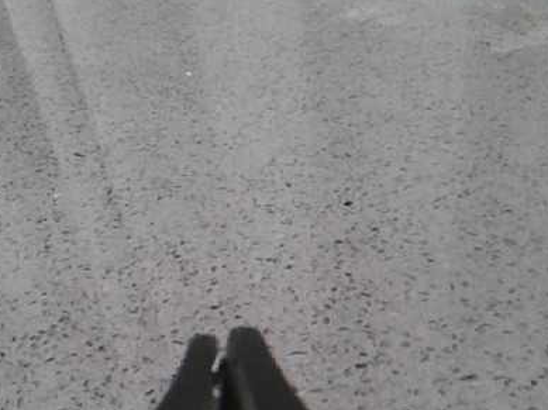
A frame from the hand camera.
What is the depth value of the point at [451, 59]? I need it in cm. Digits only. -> 37.6
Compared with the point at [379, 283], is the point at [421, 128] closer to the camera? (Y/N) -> N
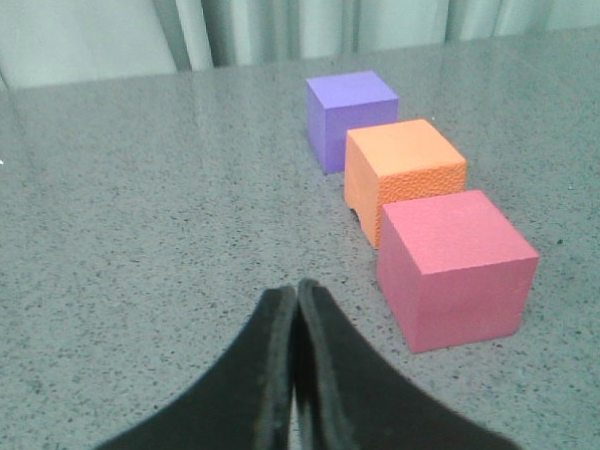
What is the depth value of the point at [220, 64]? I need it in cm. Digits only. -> 63.4
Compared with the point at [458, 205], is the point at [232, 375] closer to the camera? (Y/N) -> Y
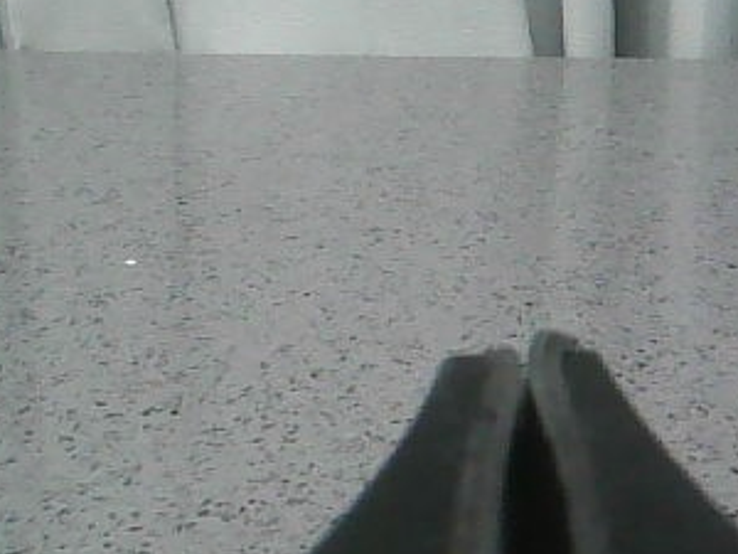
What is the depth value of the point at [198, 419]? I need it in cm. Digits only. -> 32.4
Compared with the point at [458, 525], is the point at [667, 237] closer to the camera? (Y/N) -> N
